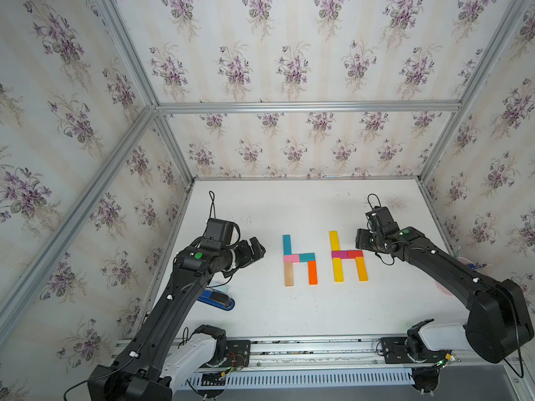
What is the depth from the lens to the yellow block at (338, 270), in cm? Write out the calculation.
True size ≈ 10.0 cm
Edges: (338, 256), (338, 283)
Size in pixels = 283 - 256 = 27 px
Focal length ≈ 250 px
Depth = focal length * true size / size in pixels = 250 * 10.0 / 27 = 92.6 cm
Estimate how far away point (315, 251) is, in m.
0.972
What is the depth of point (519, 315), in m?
0.432
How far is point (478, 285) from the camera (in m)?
0.457
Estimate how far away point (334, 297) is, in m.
0.865
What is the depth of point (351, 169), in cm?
124.4
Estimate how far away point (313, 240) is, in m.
1.006
